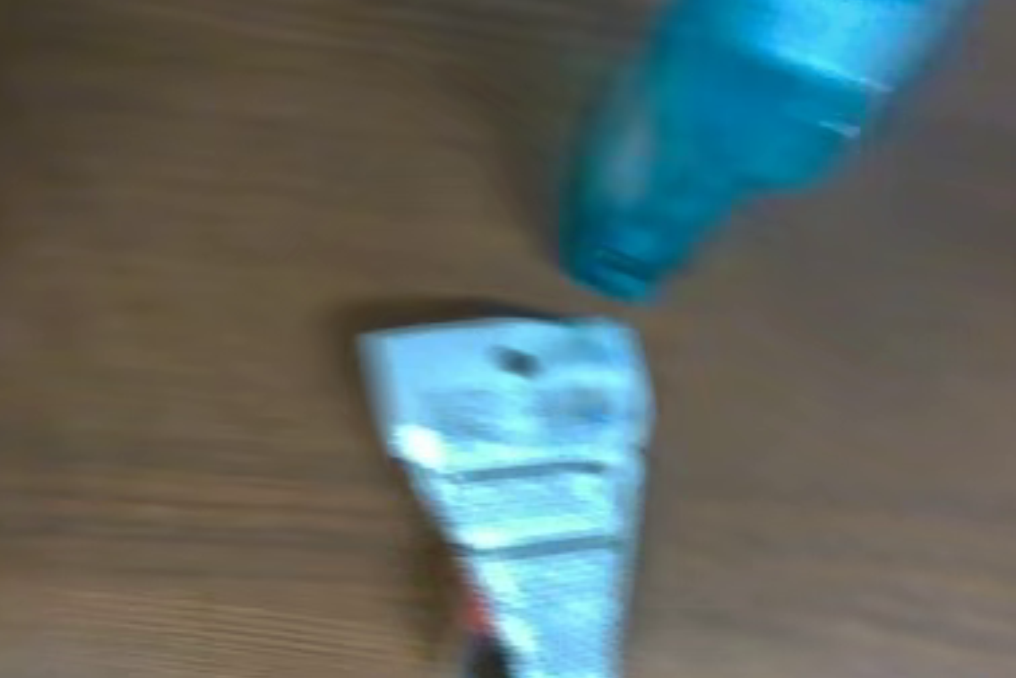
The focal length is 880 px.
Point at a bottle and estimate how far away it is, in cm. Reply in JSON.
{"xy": [743, 103], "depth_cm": 14.5}
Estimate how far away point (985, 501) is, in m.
0.268
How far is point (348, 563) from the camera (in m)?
0.265
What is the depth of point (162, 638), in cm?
26.4
